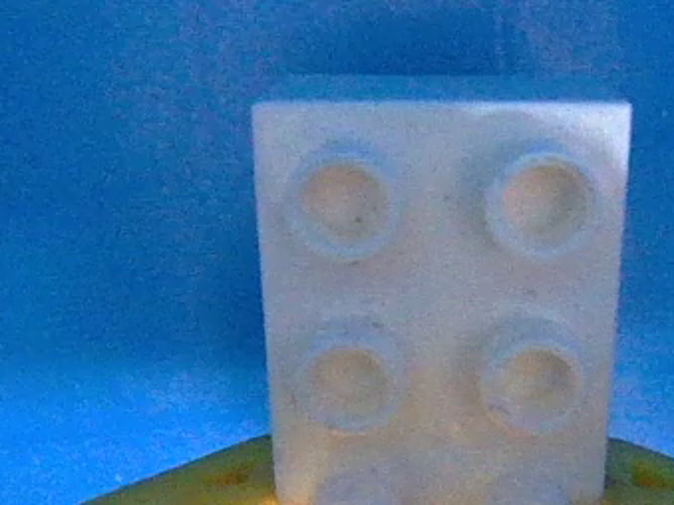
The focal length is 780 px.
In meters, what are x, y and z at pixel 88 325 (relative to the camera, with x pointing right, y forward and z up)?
(-0.034, 0.114, -0.010)

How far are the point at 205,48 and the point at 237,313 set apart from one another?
0.120 ft

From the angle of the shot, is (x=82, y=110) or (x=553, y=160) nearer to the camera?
(x=553, y=160)

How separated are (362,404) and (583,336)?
0.02m

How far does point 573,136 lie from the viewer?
0.200ft

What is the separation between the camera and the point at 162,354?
0.374 feet

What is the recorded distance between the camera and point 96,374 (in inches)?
4.55

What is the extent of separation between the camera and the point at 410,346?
68mm

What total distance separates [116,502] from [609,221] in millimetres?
52

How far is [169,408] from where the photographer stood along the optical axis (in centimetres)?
11.5

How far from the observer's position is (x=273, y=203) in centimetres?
6.6

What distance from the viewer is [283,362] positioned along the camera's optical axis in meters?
0.07

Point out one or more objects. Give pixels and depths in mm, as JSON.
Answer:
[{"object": "white brick", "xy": [440, 321], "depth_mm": 67}]

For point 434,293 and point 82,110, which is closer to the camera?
point 434,293

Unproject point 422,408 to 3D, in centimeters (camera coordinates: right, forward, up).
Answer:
(0.8, 6.9, -1.4)

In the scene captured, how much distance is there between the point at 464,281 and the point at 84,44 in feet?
0.22

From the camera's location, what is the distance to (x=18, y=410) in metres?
0.12
